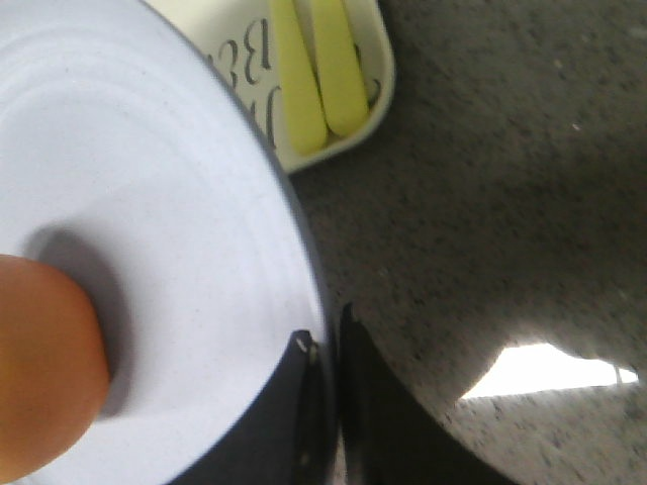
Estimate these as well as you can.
Input: Distance from camera to the point at (590,125) minus distance to the point at (213,352): what is it in mm? Number only.
Output: 46
Input: camera to the point at (265,158) distance pls
Report lengths in mm. Number only.
Output: 119
Input: please estimate depth for the point at (206,283)
Report lengths in mm. Number only.
Output: 144
Input: Is it the case that the point at (298,244) is closer to the camera than the point at (321,437)?
Output: no
Input: How far is the point at (265,158) from the point at (298,244) in mm? Number only.
Output: 23
Input: How far is it from the point at (26,267) over to the point at (206,283) in mm? Number only.
Output: 59
